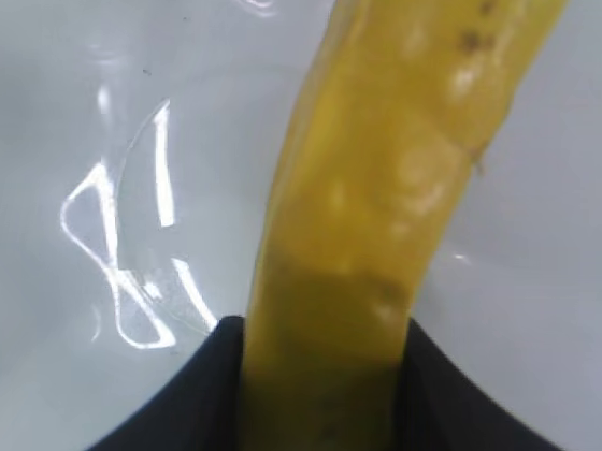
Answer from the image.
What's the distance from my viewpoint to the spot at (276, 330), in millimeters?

89 mm

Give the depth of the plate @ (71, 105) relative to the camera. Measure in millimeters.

164 mm

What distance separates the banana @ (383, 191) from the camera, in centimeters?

8.1 cm

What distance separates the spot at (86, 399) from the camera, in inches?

6.8 in

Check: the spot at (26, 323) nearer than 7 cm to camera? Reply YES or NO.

NO

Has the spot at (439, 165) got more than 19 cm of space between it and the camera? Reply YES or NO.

NO

